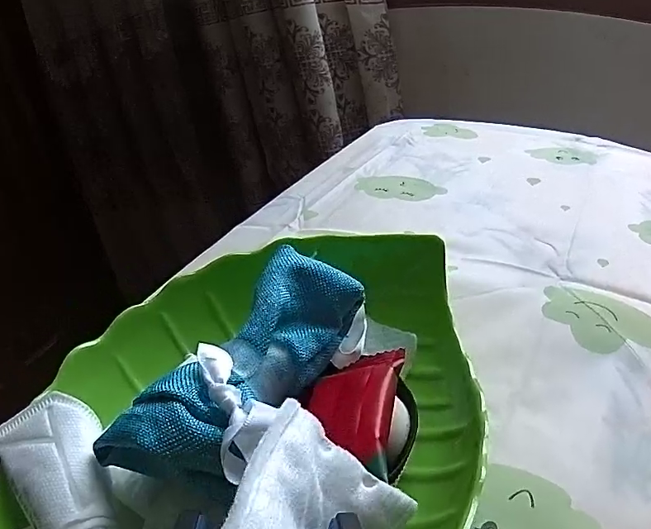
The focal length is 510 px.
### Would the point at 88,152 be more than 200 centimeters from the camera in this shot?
no

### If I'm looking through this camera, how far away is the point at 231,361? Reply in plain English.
Depth: 15.3 centimeters.

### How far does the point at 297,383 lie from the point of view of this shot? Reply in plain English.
The depth is 17.1 centimeters.

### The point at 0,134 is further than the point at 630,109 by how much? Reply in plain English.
I'd say 32.9 centimeters.

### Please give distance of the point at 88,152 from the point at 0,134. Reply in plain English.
25.1 centimeters

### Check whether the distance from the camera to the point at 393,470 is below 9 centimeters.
no

